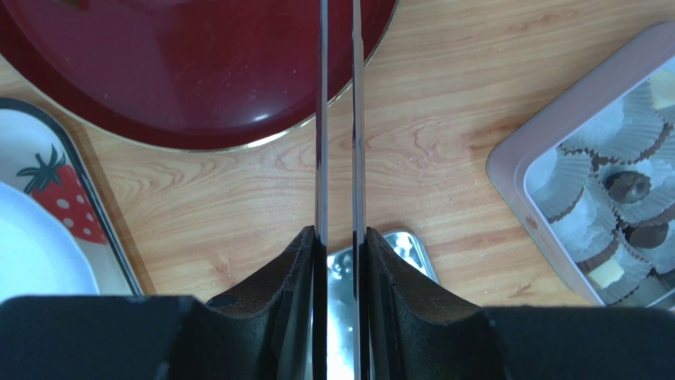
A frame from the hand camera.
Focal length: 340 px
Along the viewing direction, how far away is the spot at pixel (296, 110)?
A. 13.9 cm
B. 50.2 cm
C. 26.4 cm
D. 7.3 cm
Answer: C
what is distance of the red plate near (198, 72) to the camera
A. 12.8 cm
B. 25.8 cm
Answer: B
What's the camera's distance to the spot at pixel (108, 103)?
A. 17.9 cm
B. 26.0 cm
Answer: B
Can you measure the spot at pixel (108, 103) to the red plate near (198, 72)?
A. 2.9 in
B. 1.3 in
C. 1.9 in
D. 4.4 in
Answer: A
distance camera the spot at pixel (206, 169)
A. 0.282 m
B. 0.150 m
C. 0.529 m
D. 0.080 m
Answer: A
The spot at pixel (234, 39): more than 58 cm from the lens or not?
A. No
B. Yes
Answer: A
